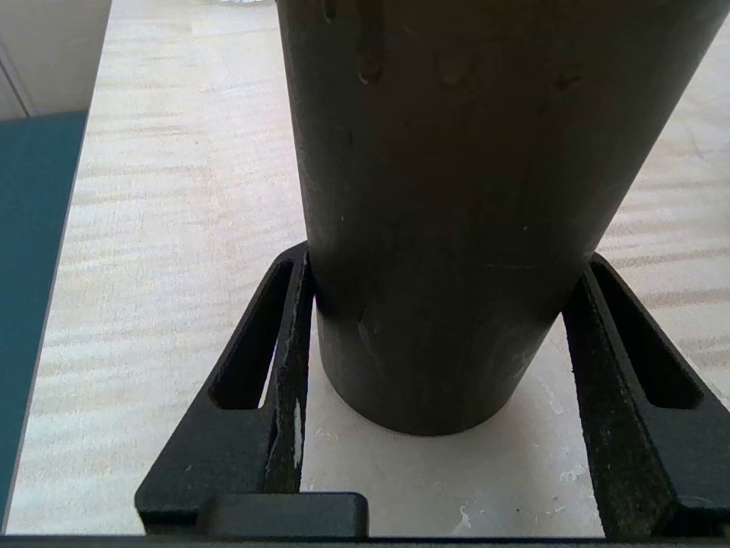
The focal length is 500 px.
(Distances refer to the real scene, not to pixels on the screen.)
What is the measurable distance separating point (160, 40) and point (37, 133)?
2.154 feet

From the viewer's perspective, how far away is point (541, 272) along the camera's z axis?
9.2cm

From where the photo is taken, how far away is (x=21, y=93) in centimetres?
88.9

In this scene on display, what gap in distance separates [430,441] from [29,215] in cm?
73.9

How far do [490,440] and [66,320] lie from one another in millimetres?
137

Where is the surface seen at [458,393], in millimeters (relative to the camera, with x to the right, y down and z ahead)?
(23, 29, 121)

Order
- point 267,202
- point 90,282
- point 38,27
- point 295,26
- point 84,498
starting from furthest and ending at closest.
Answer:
point 38,27 → point 267,202 → point 90,282 → point 84,498 → point 295,26

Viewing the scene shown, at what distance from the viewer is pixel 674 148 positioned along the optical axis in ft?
0.77

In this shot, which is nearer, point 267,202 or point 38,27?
point 267,202

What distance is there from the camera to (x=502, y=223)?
0.262 feet

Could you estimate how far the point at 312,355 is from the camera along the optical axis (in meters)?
0.16

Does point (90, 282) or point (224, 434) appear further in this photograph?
point (90, 282)

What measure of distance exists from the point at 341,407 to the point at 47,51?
3.218 ft

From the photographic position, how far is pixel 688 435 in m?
0.08

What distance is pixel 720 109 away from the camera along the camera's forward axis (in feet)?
0.87

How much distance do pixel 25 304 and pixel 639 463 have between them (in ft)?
2.12

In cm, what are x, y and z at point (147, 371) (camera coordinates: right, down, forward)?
(-6.4, 2.9, 14.8)

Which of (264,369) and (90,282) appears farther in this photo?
(90,282)

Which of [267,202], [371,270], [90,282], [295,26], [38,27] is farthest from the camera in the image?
[38,27]

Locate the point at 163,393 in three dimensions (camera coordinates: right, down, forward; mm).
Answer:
(-57, 34, 143)

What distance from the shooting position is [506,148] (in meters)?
0.07

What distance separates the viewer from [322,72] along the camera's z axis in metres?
0.07
